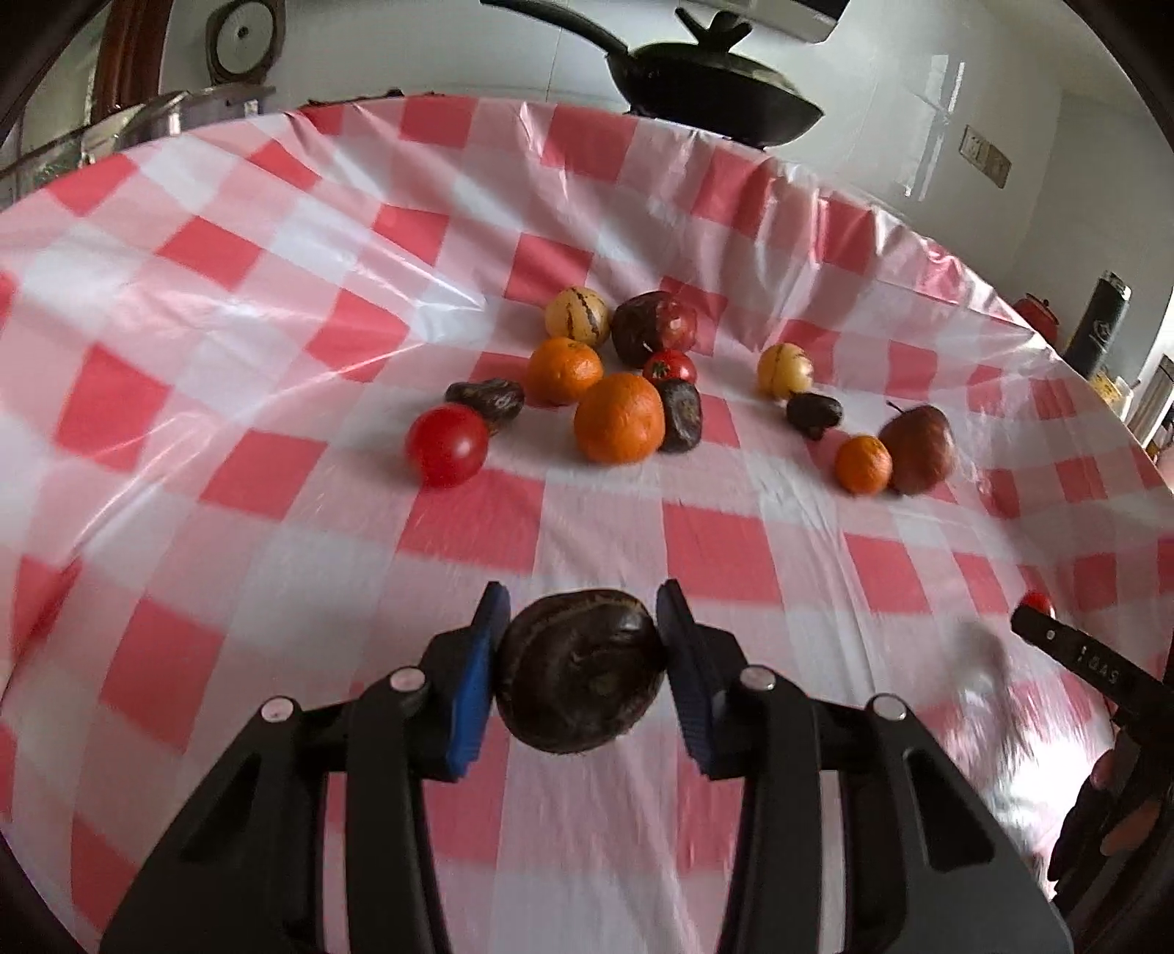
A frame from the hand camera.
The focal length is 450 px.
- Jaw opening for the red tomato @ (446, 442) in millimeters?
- The span of the red tomato @ (446, 442) from edge to edge is 35mm.
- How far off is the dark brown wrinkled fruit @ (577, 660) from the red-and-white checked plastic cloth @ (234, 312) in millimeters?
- distance from the red-and-white checked plastic cloth @ (234, 312) to the dark brown wrinkled fruit @ (577, 660) is roughly 225mm
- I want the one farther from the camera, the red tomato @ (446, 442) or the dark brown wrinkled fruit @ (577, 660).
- As for the red tomato @ (446, 442) and the dark brown wrinkled fruit @ (577, 660), the farther away is the red tomato.
